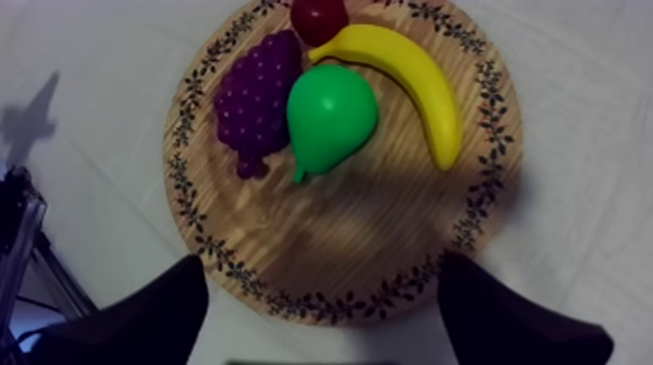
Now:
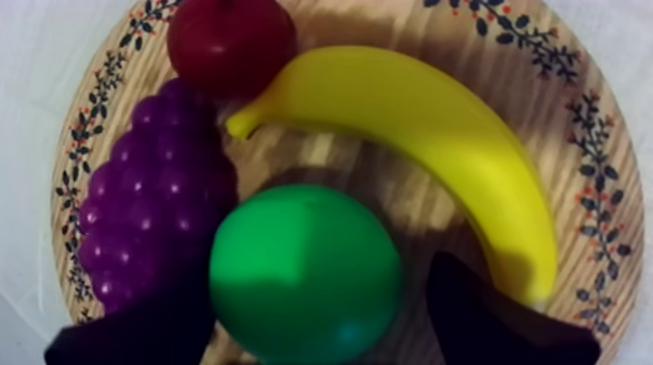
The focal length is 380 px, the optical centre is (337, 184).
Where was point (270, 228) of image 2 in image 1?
[325, 74]
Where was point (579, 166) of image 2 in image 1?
[480, 93]
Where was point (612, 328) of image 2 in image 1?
[504, 185]
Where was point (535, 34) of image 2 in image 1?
[463, 32]
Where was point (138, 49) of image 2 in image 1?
[263, 14]
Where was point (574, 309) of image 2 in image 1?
[476, 167]
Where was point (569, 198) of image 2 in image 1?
[474, 107]
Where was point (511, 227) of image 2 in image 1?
[432, 99]
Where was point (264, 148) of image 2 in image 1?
hidden
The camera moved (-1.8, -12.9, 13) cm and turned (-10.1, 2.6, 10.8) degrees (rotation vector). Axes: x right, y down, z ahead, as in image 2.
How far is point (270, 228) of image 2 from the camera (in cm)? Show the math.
Same point in image 1: (325, 74)
Lens distortion: small
Corrected for the turn = (325, 74) rotated by (10.1, -2.6, -10.8) degrees = (278, 3)
Disparity in y = 3 − 228 = -225 px
Pixels from centre = 3 − 184 = -181 px
Depth = (focal length × move down − pixels from centre × move ahead) / disparity = (380 × (-12.9) − (-181) × 13) / (-225) = (-4902 − (-2353)) / (-225) = -2549 / (-225) = 11.3 cm
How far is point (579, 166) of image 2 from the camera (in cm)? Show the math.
Same point in image 1: (480, 93)
Lens distortion: too large to triangulate
Estimated depth ≈ 13.0 cm
